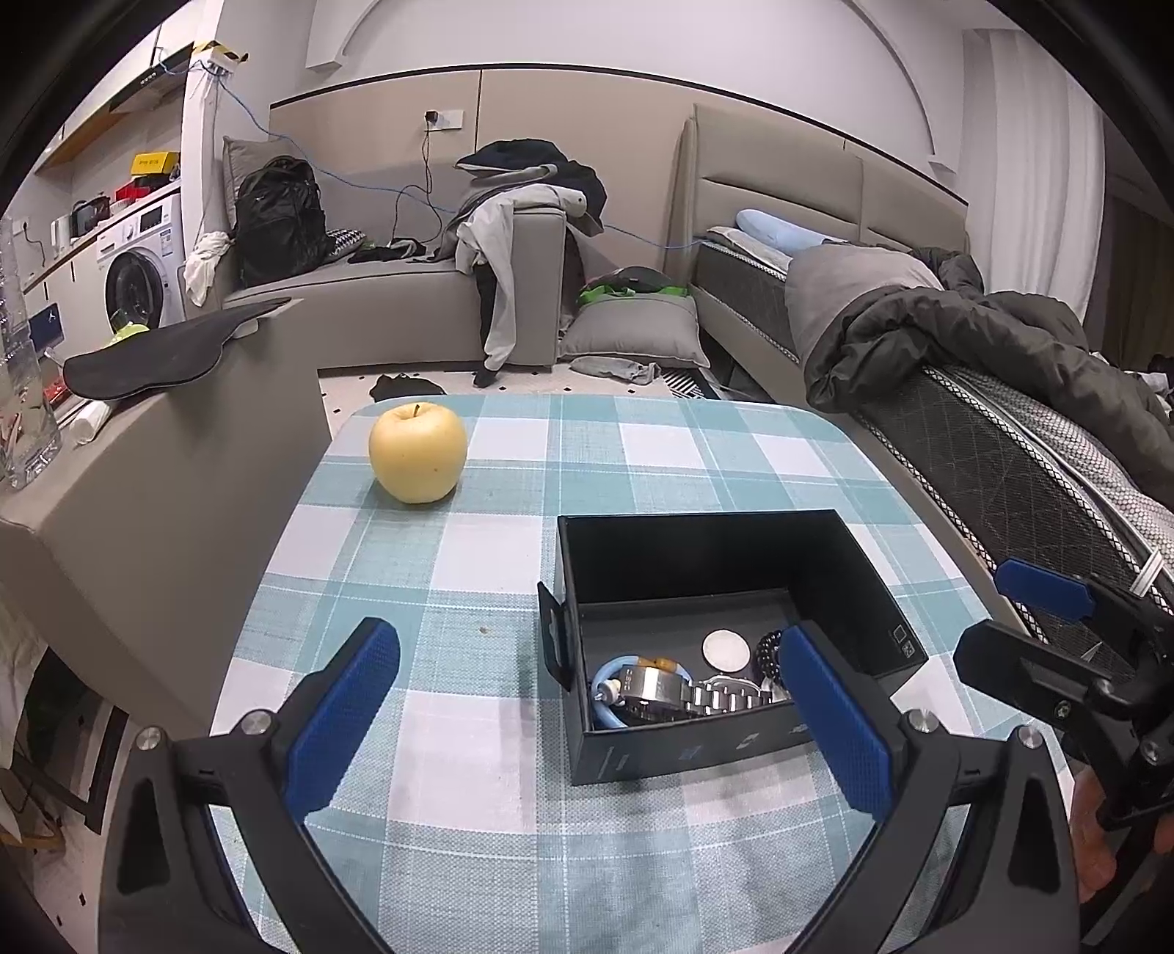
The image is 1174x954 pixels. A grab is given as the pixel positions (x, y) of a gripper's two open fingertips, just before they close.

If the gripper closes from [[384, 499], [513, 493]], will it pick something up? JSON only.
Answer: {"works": false, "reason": "misses"}

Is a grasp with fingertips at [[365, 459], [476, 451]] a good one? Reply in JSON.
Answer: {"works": true}

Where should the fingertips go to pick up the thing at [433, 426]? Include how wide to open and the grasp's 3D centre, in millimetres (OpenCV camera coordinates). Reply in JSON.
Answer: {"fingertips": [[365, 453], [478, 456]], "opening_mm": 89, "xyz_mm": [-123, -34, 316]}

